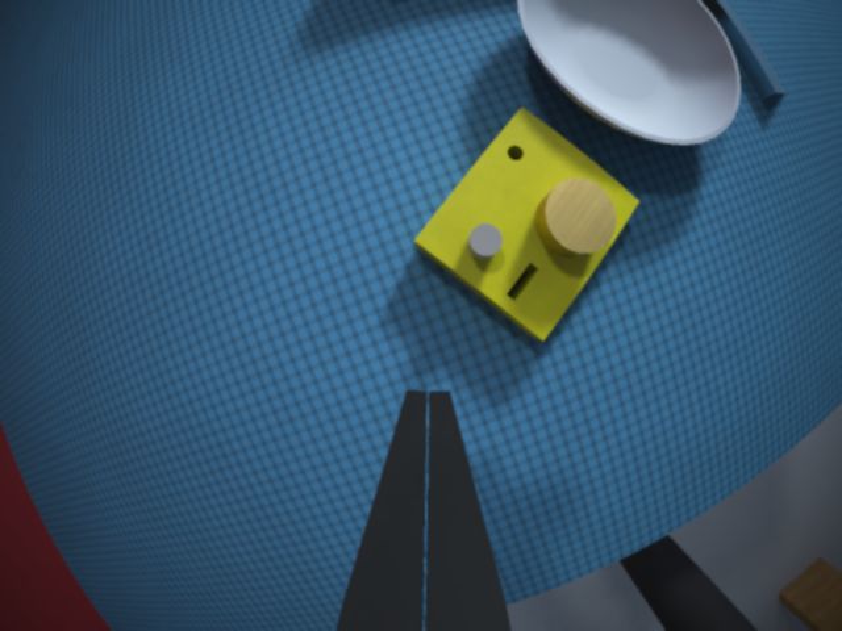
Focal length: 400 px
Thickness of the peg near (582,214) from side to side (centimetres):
3.6
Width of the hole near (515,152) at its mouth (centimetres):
0.9
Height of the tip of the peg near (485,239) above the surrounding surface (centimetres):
1.5
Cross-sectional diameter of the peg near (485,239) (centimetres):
1.5
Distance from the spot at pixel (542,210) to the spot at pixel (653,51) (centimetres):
17.5
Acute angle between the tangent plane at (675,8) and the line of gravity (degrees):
35
